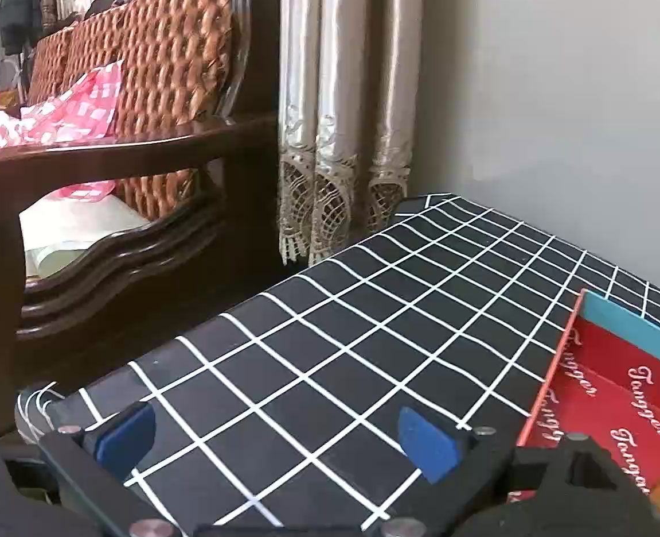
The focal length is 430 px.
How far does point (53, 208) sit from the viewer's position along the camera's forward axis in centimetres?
64.8

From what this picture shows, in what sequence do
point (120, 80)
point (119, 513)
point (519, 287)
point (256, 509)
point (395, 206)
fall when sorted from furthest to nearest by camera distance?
1. point (120, 80)
2. point (395, 206)
3. point (519, 287)
4. point (256, 509)
5. point (119, 513)

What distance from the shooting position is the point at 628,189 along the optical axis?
41.5cm

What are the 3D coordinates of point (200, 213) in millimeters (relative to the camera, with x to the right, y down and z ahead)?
(-198, -88, 640)

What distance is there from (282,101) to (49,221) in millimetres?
423

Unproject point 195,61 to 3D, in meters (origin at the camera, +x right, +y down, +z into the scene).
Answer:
(-0.210, -0.345, 0.619)

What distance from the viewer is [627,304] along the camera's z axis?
0.358m

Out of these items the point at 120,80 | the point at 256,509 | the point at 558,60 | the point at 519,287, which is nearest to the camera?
the point at 256,509

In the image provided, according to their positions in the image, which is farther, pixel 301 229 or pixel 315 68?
pixel 301 229

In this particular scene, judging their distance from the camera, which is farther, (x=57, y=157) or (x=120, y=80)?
(x=120, y=80)

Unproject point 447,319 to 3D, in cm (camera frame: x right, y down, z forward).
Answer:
(8.9, 3.7, 31.3)

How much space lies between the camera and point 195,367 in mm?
248

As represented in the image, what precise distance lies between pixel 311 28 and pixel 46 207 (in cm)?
54.9

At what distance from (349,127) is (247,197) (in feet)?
0.691

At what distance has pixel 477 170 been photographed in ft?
1.809

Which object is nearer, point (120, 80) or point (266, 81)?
point (266, 81)

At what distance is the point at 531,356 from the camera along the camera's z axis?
0.919 feet

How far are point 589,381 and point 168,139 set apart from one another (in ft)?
1.668

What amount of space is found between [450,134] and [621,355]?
39.7cm

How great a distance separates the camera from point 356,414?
0.227m

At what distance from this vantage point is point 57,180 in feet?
1.292

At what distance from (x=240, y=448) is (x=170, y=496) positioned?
4.5cm

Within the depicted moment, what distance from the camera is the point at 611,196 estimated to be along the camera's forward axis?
434 mm
